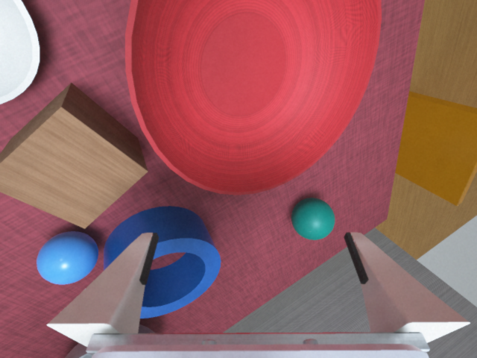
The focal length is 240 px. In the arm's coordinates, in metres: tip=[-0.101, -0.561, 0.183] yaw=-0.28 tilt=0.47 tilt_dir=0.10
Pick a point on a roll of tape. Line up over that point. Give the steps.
Roll of tape: pixel (173, 238)
Spot straight below the gripper: (196, 153)
Error right in the picture: about -0.033 m
Error up in the picture: about -0.065 m
Picture right, in the arm's axes = (cos(yaw), sin(yaw)) = (cos(-0.28), sin(-0.28)) = (0.961, -0.276)
Picture up, in the arm's axes = (-sin(yaw), cos(yaw)) = (0.276, 0.961)
Move = error right * picture right + error up * picture up = -0.033 * (0.961, -0.276) + (-0.065) * (0.276, 0.961) = (-0.050, -0.053) m
Goal = tip + move = (-0.101, -0.561) + (-0.050, -0.053) = (-0.151, -0.614) m
Length of the move = sqrt((-0.050)^2 + (-0.053)^2) = 0.073 m
Already lined up (within 0.02 m)? 0.073 >= 0.02, so no
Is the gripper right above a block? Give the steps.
Block: pixel (71, 159)
Spot straight below the gripper: (196, 153)
Error right in the picture: about -0.078 m
Error up in the picture: about 0.030 m (as if seen from straight overhead; perspective puts the point's pixel below the landing spot)
Picture right, in the arm's axes = (cos(yaw), sin(yaw)) = (cos(-0.28), sin(-0.28)) = (0.961, -0.276)
Picture up, in the arm's axes = (-sin(yaw), cos(yaw)) = (0.276, 0.961)
Move = error right * picture right + error up * picture up = -0.078 * (0.961, -0.276) + 0.030 * (0.276, 0.961) = (-0.067, 0.050) m
Goal = tip + move = (-0.101, -0.561) + (-0.067, 0.050) = (-0.168, -0.511) m
Length of the move = sqrt((-0.067)^2 + 0.050^2) = 0.084 m
Lined up (within 0.02 m)? 0.084 >= 0.02, so no
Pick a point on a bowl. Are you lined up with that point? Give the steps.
Bowl: pixel (247, 83)
Spot straight below the gripper: (196, 153)
Error right in the picture: about 0.059 m
Error up in the picture: about 0.046 m
Picture right, in the arm's axes = (cos(yaw), sin(yaw)) = (cos(-0.28), sin(-0.28)) = (0.961, -0.276)
Picture up, in the arm's axes = (-sin(yaw), cos(yaw)) = (0.276, 0.961)
Move = error right * picture right + error up * picture up = 0.059 * (0.961, -0.276) + 0.046 * (0.276, 0.961) = (0.069, 0.028) m
Goal = tip + move = (-0.101, -0.561) + (0.069, 0.028) = (-0.032, -0.533) m
Length of the move = sqrt(0.069^2 + 0.028^2) = 0.074 m
Lined up (within 0.02 m)? 0.074 >= 0.02, so no
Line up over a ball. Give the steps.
Ball: pixel (67, 257)
Spot straight below the gripper: (196, 153)
Error right in the picture: about -0.113 m
Error up in the picture: about -0.060 m
Picture right, in the arm's axes = (cos(yaw), sin(yaw)) = (cos(-0.28), sin(-0.28)) = (0.961, -0.276)
Picture up, in the arm's axes = (-sin(yaw), cos(yaw)) = (0.276, 0.961)
Move = error right * picture right + error up * picture up = -0.113 * (0.961, -0.276) + (-0.060) * (0.276, 0.961) = (-0.125, -0.026) m
Goal = tip + move = (-0.101, -0.561) + (-0.125, -0.026) = (-0.226, -0.587) m
Length of the move = sqrt((-0.125)^2 + (-0.026)^2) = 0.128 m
Already lined up (within 0.02 m)? 0.128 >= 0.02, so no
